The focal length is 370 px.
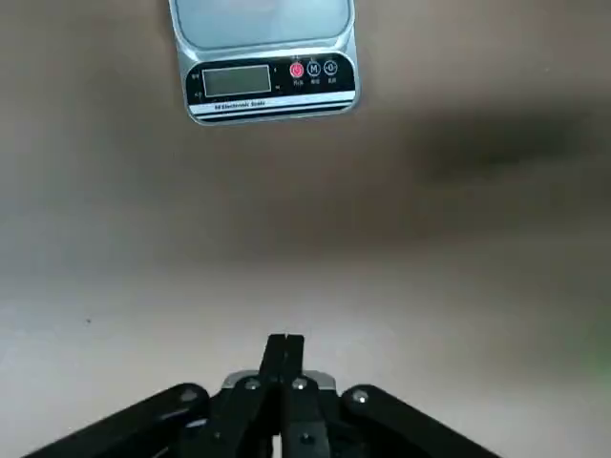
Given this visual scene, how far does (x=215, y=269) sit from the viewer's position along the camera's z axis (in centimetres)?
33.5

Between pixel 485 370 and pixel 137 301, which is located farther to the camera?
pixel 485 370

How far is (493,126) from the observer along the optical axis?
0.354m

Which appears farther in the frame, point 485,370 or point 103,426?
point 485,370

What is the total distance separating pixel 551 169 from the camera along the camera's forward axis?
0.365 meters

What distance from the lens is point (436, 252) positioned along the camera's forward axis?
14.14 inches

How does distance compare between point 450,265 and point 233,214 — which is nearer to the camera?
point 233,214

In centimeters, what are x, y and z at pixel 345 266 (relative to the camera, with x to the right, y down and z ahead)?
(3.6, 3.1, 34.9)

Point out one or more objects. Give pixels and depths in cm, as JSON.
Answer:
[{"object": "display strip", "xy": [237, 81], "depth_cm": 30.4}]

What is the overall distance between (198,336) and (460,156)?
299 millimetres

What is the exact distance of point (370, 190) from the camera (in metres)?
0.346

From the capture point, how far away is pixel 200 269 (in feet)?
1.094

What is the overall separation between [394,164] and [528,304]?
0.662 ft

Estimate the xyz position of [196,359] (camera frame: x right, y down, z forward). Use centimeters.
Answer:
(-10.2, 11.5, 34.1)

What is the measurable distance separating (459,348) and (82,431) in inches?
14.08

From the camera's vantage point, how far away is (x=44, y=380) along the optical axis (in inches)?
12.84

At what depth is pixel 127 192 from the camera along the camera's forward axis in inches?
12.59

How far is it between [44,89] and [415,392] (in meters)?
0.435
